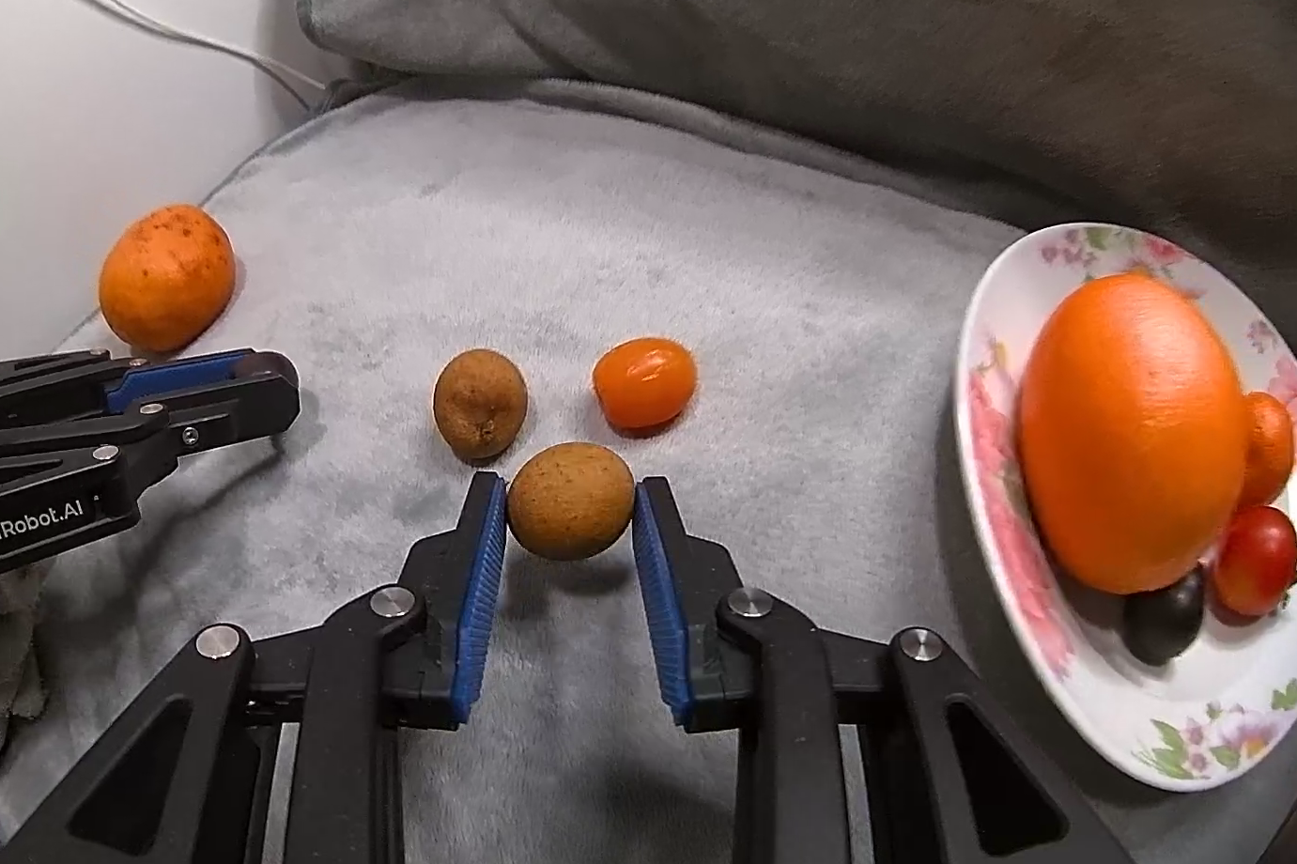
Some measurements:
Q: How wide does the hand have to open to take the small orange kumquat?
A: 3 cm.
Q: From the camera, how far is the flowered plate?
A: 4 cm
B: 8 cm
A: B
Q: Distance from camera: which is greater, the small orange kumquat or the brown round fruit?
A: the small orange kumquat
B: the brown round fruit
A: A
